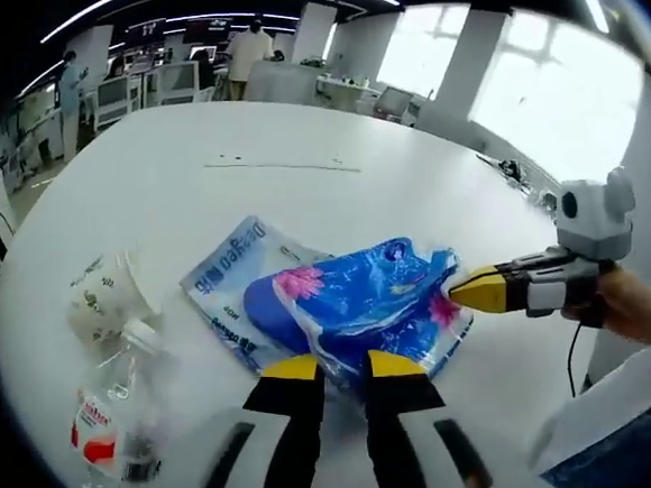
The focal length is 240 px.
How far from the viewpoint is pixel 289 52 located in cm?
403.8

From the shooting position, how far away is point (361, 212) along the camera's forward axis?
33.9 cm

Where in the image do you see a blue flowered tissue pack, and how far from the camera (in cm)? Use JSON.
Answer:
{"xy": [365, 302], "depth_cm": 13.2}

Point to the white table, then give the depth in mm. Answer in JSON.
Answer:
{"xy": [202, 195], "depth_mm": 293}

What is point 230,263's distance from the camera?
0.207m

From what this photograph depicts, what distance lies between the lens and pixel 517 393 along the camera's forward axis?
0.158m

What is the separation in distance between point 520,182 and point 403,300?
1.475 m

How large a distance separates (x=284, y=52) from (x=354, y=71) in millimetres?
1701

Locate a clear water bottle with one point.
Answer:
[107,414]

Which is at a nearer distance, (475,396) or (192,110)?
(475,396)

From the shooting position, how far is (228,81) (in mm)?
2006

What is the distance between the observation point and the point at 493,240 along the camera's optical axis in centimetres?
38.5

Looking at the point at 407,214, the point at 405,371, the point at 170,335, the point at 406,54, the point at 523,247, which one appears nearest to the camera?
the point at 405,371

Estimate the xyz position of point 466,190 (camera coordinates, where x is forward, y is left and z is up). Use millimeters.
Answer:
(552, -380, 150)

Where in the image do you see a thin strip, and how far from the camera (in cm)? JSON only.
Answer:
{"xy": [281, 165], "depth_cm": 39.7}

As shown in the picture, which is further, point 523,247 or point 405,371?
point 523,247

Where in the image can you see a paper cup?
[101,307]

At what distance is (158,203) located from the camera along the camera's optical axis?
0.263m

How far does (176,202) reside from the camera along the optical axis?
272mm

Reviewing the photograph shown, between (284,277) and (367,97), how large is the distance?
344.7 cm

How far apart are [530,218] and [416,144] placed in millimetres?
506

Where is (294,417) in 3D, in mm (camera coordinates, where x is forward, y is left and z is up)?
(63, 12, -57)

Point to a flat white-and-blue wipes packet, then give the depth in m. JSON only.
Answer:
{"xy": [230, 285], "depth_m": 0.196}
